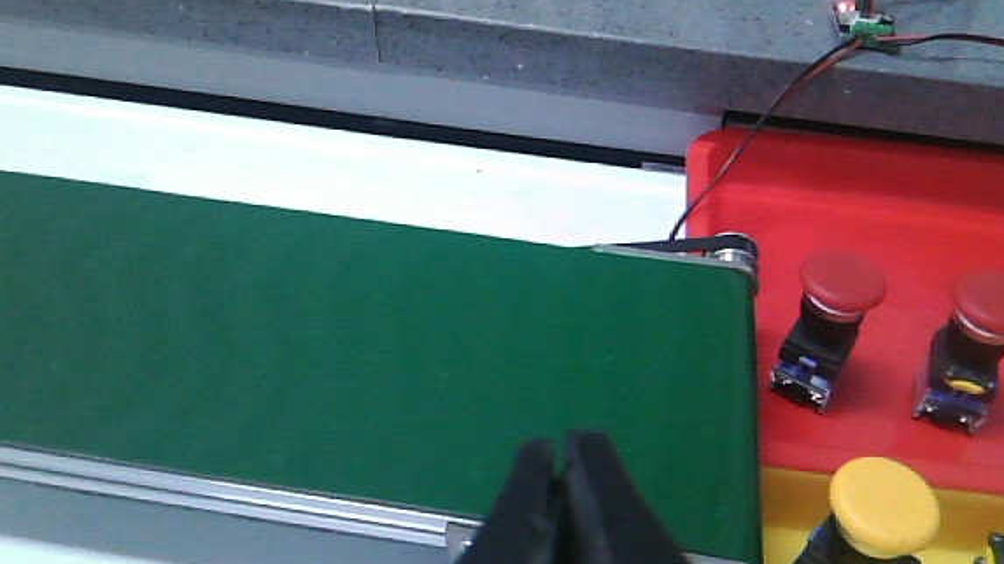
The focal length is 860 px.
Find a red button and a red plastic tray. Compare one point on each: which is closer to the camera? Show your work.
Red button: at (843, 281), depth ≈ 38.7 cm
Red plastic tray: at (933, 211), depth ≈ 54.4 cm
Depths: 38.7 < 54.4
Closer to the camera: red button
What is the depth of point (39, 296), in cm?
37.1
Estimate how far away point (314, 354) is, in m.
0.35
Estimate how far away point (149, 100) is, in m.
0.61
